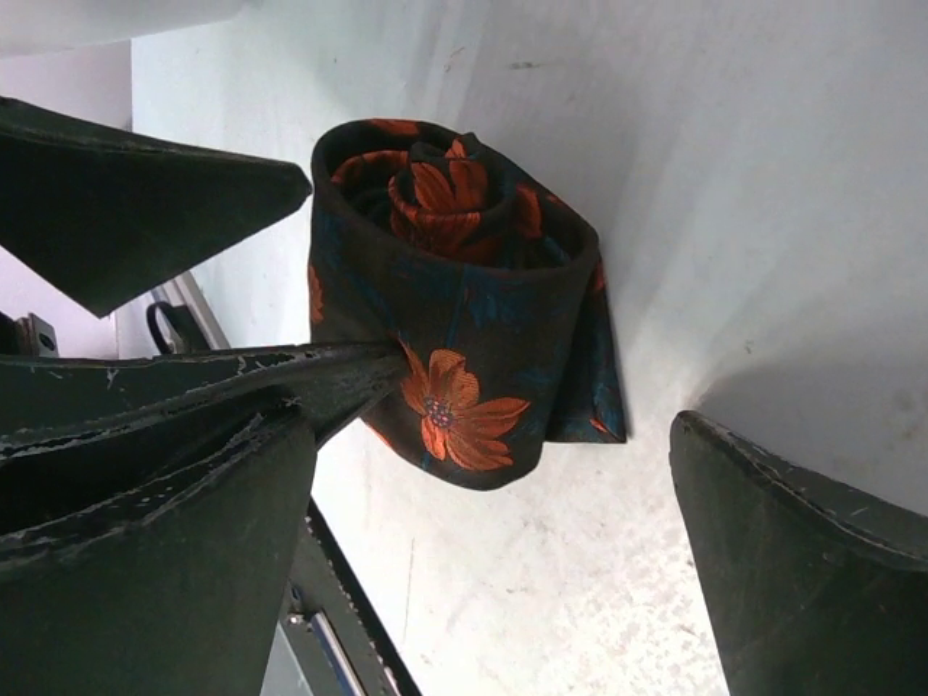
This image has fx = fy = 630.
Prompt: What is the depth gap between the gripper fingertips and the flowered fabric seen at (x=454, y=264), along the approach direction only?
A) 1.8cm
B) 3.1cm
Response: A) 1.8cm

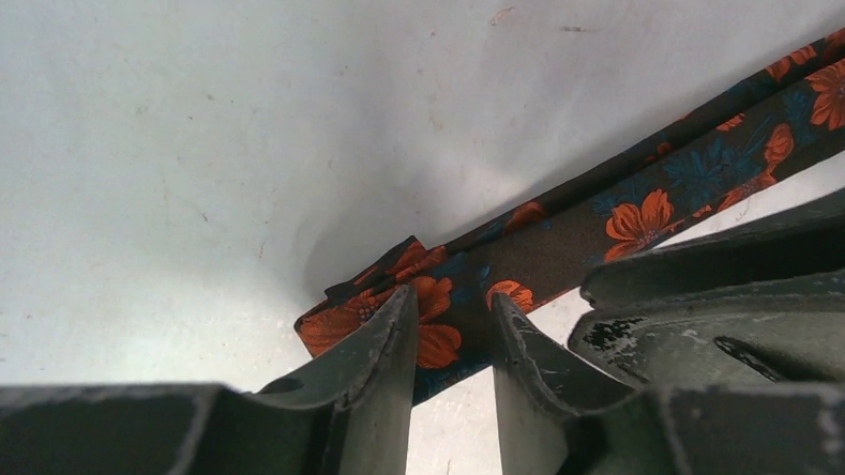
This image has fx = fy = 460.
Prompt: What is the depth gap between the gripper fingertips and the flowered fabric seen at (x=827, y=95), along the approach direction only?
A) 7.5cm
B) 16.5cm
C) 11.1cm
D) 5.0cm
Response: C) 11.1cm

